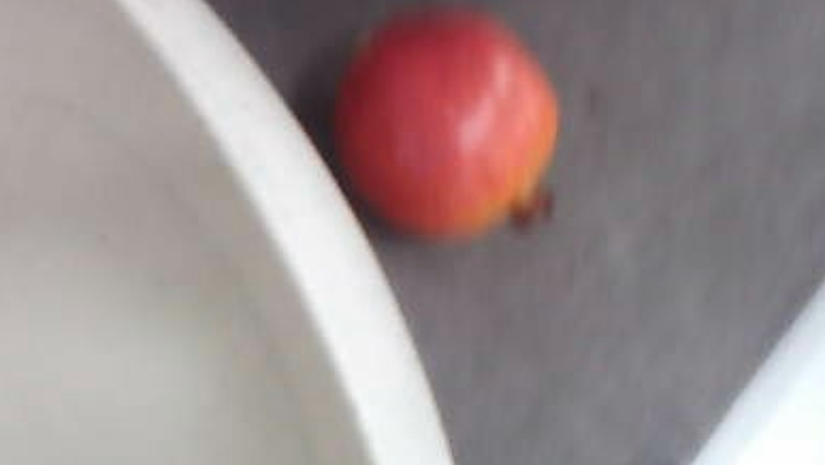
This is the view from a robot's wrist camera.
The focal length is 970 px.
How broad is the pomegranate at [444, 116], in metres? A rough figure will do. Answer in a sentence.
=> The pomegranate at [444, 116] has a width of 0.08 metres.
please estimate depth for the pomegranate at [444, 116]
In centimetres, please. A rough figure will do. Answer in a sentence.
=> The range from the camera to the pomegranate at [444, 116] is 33 centimetres.
